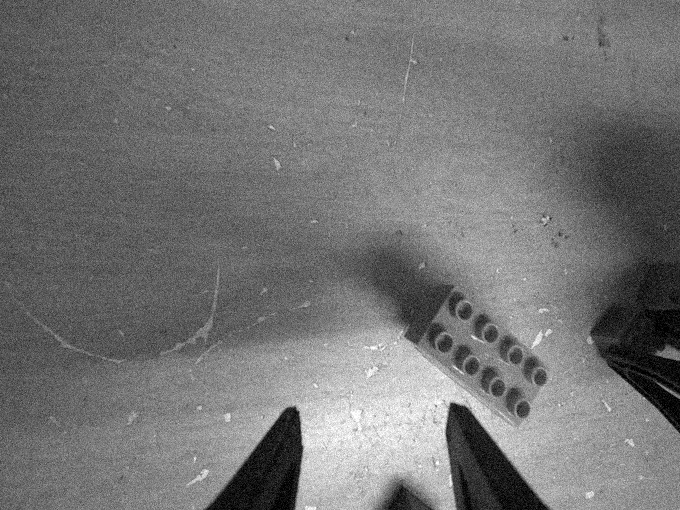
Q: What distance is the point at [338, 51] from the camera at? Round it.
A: ~18 cm
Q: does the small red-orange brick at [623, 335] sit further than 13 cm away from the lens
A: Yep
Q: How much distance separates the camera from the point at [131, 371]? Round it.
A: ~16 cm
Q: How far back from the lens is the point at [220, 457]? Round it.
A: ~16 cm
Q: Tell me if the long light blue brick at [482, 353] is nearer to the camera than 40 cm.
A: Yep
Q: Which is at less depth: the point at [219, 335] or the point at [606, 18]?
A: The point at [219, 335]
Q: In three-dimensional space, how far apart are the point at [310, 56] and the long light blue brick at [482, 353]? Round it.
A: ~19 cm
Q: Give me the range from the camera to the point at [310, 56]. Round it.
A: ~18 cm
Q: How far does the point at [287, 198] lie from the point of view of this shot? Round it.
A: ~18 cm
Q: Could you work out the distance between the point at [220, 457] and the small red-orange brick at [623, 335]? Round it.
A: ~27 cm
